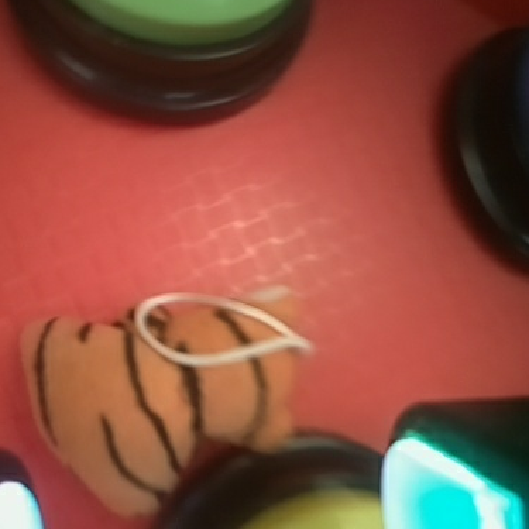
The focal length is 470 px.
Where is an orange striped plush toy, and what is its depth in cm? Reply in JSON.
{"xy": [127, 394], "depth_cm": 8.6}
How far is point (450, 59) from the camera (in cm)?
15.1
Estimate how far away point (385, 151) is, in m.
0.142
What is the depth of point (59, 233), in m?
0.119
